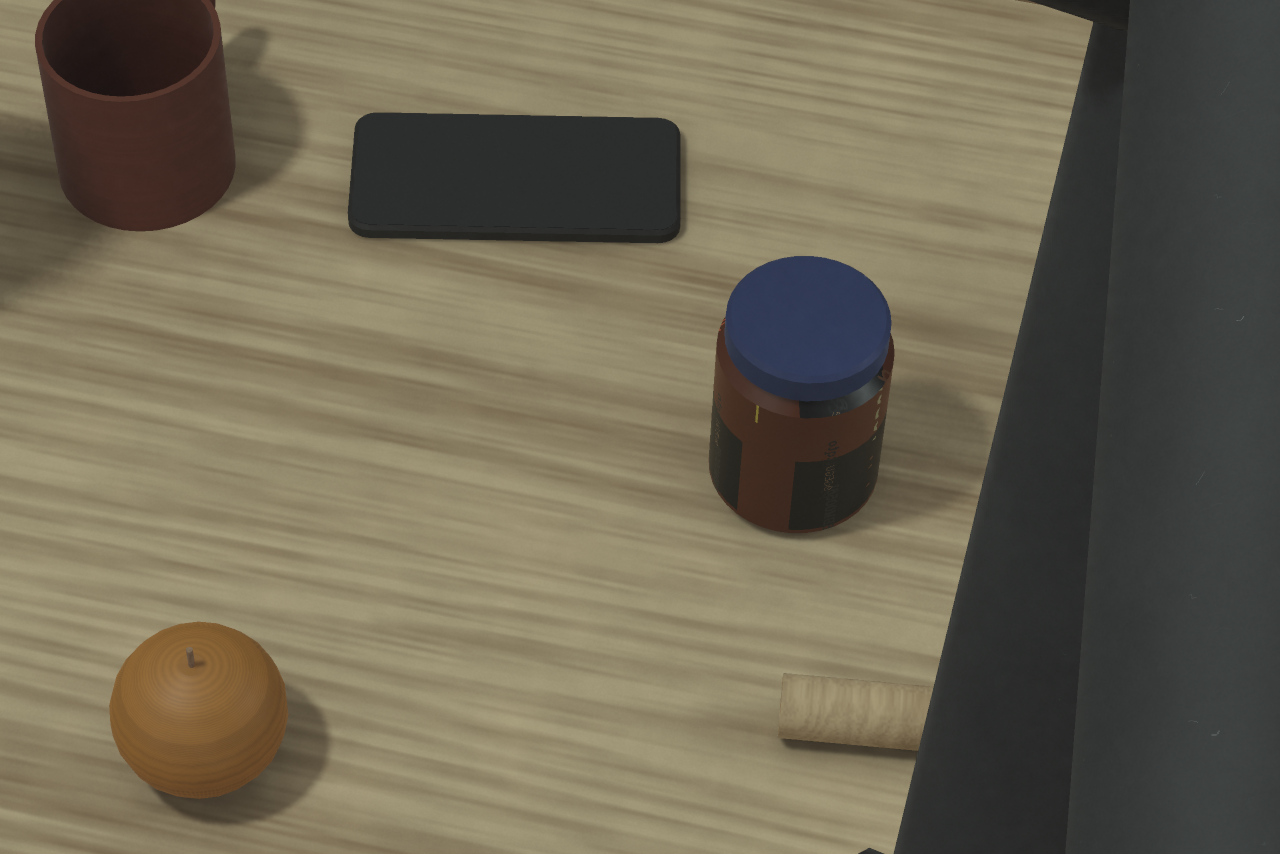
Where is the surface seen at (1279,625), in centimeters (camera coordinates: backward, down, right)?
(-56.3, 3.6, 11.5)

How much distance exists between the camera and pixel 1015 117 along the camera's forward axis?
1405 millimetres

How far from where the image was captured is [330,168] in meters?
1.377

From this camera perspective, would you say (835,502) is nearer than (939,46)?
Yes

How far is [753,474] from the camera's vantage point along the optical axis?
4.042 feet

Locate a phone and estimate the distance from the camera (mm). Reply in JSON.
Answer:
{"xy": [515, 178], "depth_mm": 1364}

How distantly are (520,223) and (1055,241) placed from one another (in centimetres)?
63.7

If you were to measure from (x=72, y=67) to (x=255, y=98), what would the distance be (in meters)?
0.088

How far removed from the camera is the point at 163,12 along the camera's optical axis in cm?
134.9

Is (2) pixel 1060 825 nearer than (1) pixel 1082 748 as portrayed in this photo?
No

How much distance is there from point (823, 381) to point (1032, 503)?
418mm

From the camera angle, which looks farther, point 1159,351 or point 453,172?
point 453,172

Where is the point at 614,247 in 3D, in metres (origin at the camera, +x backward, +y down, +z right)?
(-1.352, -0.078, -0.011)

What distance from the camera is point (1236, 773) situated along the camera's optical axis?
55.7 centimetres

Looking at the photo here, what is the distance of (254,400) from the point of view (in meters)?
1.296

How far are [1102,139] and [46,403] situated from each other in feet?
2.261

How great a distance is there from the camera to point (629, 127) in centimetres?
138.5

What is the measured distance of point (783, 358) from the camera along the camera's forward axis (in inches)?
46.72
